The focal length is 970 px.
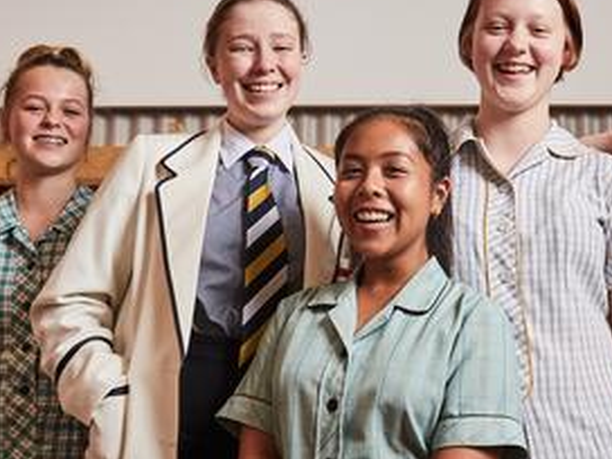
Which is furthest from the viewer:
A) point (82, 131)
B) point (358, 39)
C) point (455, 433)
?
point (358, 39)

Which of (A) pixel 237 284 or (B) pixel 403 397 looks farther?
(A) pixel 237 284

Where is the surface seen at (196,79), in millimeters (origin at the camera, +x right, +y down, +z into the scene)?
(-337, -466, 3056)

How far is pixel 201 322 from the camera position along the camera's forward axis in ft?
4.92

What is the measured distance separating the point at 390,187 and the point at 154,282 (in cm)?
41

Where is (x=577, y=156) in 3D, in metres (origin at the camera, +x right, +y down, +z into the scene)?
(0.42, -0.11, 1.50)

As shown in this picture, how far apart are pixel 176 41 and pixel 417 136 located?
1.82m

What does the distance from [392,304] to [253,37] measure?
0.54 metres

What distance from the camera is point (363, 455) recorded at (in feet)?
4.08

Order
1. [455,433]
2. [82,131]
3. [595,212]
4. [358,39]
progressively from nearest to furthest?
[455,433] → [595,212] → [82,131] → [358,39]

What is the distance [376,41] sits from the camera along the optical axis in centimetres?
302

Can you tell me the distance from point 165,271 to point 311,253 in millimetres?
232

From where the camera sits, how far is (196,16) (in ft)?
10.1

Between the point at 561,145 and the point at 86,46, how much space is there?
6.50ft

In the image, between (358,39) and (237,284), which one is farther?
(358,39)

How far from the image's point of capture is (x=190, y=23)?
308cm

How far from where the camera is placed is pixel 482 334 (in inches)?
50.4

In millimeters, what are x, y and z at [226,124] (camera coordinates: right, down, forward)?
(-133, -176, 1651)

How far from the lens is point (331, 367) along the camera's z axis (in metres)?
1.29

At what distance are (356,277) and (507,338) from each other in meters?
0.25

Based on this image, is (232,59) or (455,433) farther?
(232,59)

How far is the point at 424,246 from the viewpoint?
1404 mm

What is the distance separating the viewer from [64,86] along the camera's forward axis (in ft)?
6.37
